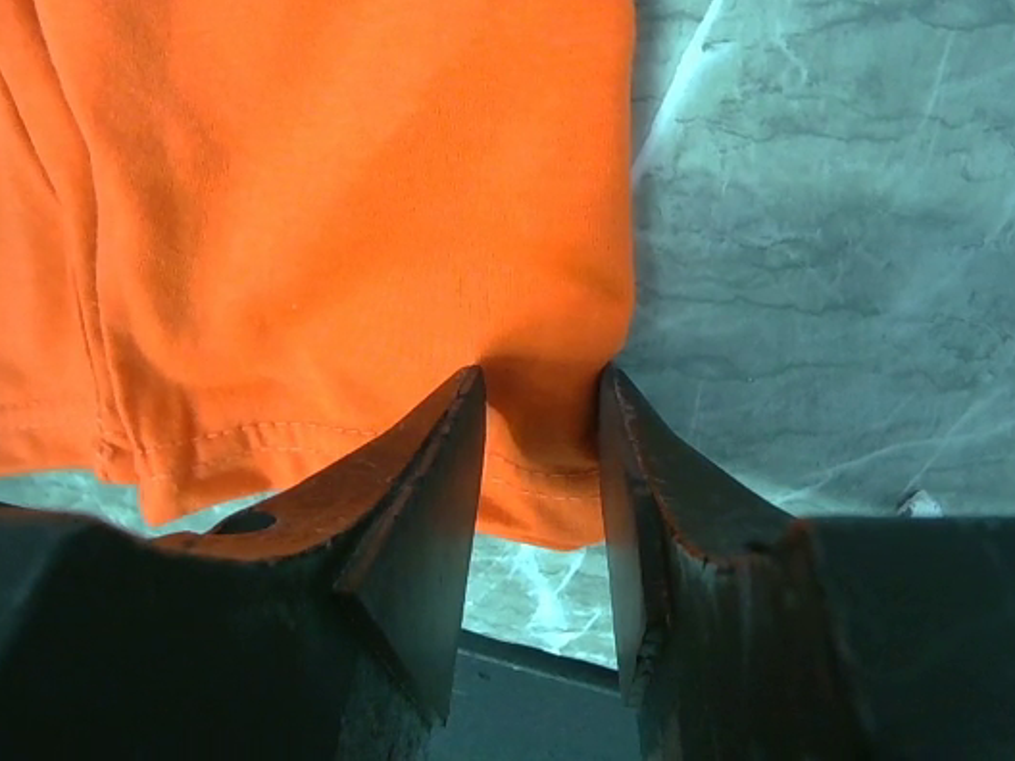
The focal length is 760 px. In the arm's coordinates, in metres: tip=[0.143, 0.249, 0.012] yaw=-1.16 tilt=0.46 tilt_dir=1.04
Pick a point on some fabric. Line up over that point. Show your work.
Fabric: pixel (285, 98)
Where the gripper would land: (539, 389)
Error right in the picture ≈ -0.046 m
Error up in the picture ≈ 0.054 m
Picture right, in the arm's axes = (cos(yaw), sin(yaw)) = (cos(-1.16), sin(-1.16)) = (0.399, -0.917)
Picture up, in the arm's axes = (-sin(yaw), cos(yaw)) = (0.917, 0.399)
Move = error right × picture right + error up × picture up = -0.046 × (0.399, -0.917) + 0.054 × (0.917, 0.399) = (0.031, 0.064) m
New position = tip + move = (0.143, 0.249) + (0.031, 0.064) = (0.174, 0.313) m
Distance to move = √(0.031² + 0.064²) = 0.071 m
Already lined up (within 0.02 m)? 0.071 ≥ 0.02, so no
